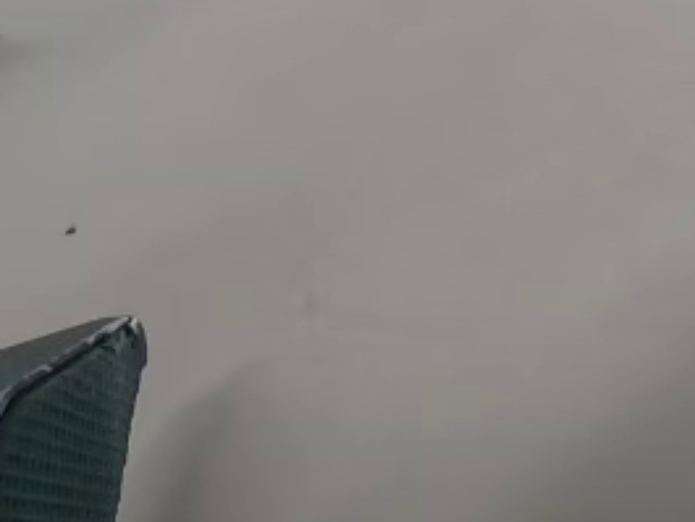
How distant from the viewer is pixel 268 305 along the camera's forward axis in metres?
0.125

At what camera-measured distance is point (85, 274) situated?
131 millimetres

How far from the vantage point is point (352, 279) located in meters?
0.127

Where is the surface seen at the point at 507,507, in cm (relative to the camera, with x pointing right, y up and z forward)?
(1.6, -2.5, 10.4)

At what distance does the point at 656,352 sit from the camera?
0.115 meters

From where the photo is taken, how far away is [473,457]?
4.28 inches

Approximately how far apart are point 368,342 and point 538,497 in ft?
0.090

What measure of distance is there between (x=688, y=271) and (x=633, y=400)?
0.068ft

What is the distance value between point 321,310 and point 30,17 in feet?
0.278

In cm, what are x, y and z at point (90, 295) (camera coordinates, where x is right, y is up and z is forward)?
(-3.1, -0.4, 12.9)

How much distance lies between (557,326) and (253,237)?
0.040 metres

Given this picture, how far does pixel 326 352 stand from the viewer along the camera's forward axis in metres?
0.120

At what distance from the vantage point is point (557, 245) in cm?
12.8

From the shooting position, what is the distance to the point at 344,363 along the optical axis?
4.66 inches

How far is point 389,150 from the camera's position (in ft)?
0.465

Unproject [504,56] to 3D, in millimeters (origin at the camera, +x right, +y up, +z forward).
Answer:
(24, 31, 153)

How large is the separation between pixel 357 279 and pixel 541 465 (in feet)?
0.110
